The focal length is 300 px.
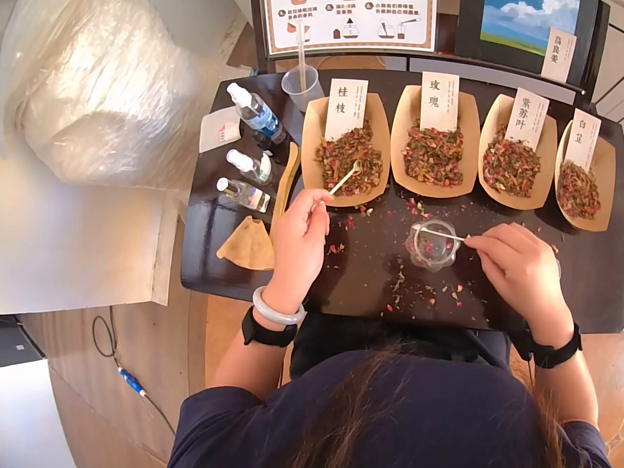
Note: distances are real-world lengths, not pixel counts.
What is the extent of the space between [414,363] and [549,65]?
52.5cm

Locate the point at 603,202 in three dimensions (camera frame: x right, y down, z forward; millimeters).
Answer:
(446, -63, 292)

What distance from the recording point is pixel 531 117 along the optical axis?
33.1cm

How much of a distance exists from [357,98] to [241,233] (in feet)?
0.866

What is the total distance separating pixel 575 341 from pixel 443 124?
1.137 ft

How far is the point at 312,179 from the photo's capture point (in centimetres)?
41.8

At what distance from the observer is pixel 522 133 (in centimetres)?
34.5

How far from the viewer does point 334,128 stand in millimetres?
429

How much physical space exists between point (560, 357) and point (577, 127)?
34.9cm

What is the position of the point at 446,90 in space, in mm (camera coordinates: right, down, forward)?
(187, -217, 367)

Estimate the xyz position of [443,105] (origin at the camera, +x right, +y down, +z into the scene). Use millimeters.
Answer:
(184, -195, 375)

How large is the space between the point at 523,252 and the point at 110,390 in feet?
6.537

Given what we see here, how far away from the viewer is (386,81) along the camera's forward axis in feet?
1.395

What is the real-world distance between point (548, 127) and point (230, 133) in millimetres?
520

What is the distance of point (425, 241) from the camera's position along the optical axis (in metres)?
0.380

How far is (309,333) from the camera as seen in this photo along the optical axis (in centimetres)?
45.6

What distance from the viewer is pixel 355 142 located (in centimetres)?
41.7

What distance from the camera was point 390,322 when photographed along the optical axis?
38.3 cm
